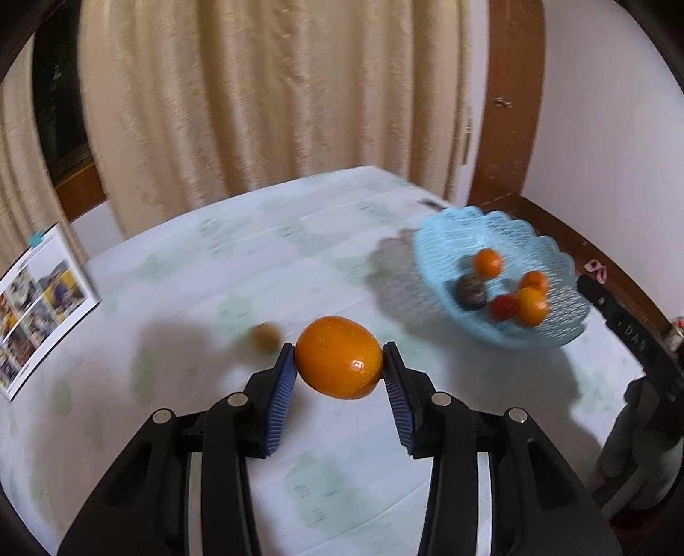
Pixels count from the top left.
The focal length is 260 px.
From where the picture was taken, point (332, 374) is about 10.0 centimetres away.
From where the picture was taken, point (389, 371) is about 10.3 centimetres away.
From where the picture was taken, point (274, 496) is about 13.6 centimetres away.
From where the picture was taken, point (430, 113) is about 73.0 centimetres away.
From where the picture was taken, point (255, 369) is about 21.5 centimetres away.
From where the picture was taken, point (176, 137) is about 40.9 centimetres away.
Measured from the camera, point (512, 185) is 173.2 centimetres away.
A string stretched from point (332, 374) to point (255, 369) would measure 14.1 centimetres.
